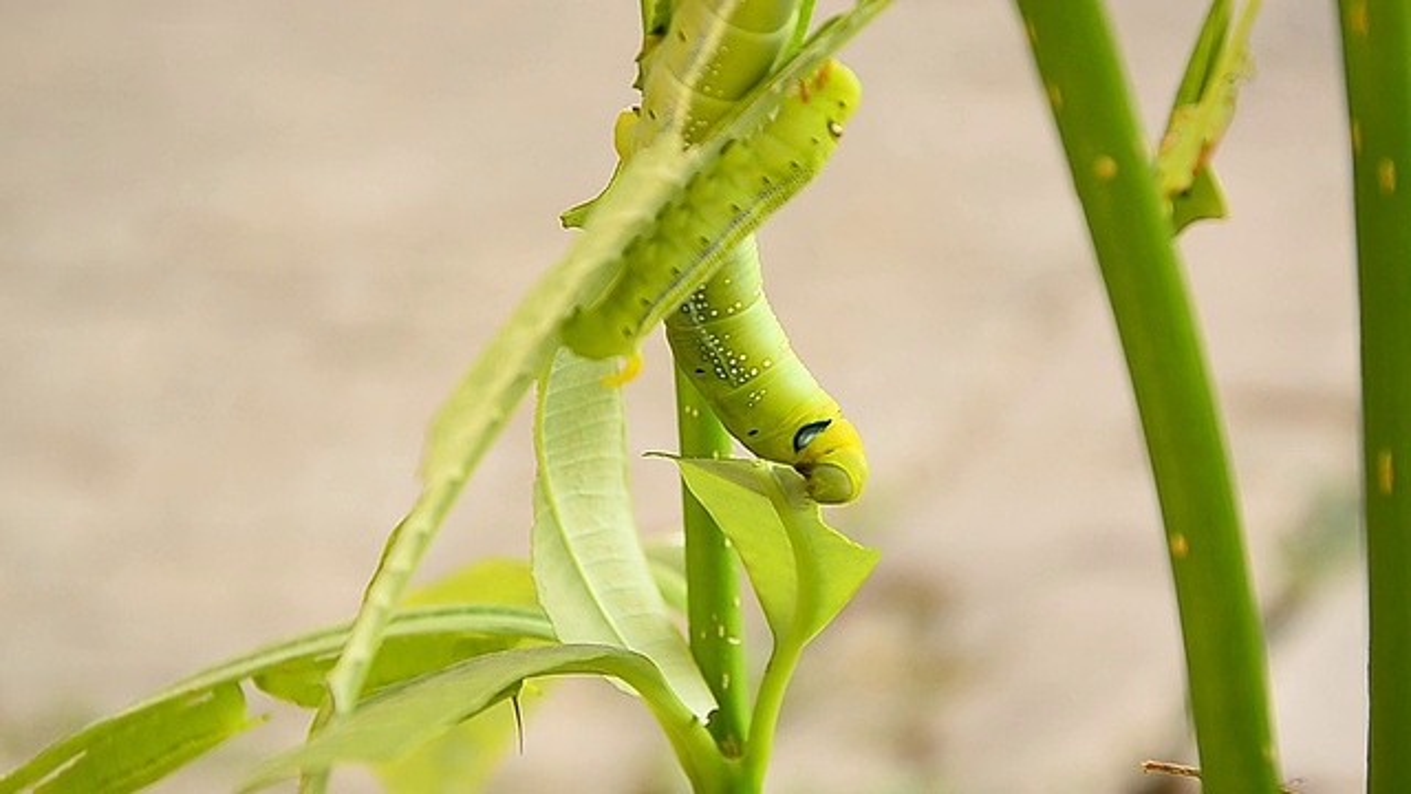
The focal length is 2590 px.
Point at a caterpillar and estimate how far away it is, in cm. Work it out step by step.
Location: (715, 215)
Edges: (578, 353), (854, 76)
Apparent size = √((854 - 578)² + (353 - 76)²) = 391 px
True size ≈ 4.5 cm
Depth = focal length × true size / apparent size = 2590 × 4.5 / 391 = 29.8 cm
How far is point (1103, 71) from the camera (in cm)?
27.8
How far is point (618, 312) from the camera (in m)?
0.296
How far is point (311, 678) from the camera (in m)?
0.376
